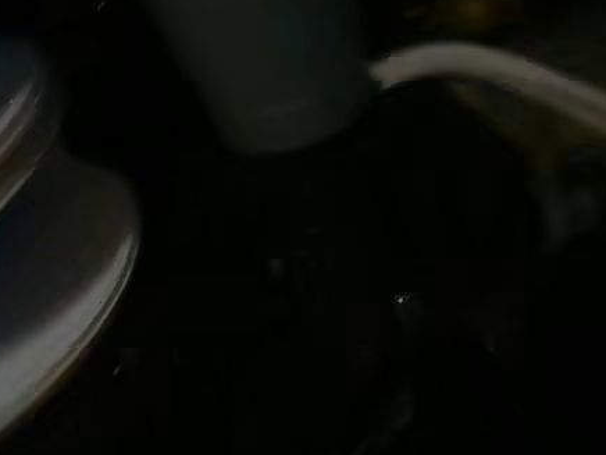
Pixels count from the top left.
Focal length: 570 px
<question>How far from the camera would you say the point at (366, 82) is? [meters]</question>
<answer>About 0.35 meters</answer>
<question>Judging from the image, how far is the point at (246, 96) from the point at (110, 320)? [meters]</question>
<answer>About 0.15 meters</answer>
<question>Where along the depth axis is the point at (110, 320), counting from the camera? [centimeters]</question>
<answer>About 29 centimeters</answer>
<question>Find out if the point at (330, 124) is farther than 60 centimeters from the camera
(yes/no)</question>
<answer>No</answer>
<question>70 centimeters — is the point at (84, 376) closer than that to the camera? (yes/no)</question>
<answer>Yes</answer>
